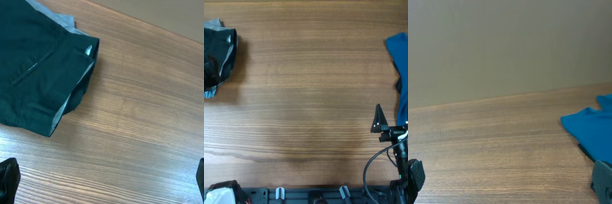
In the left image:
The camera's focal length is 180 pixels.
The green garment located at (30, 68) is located 13.2in from the end effector's fingertips.
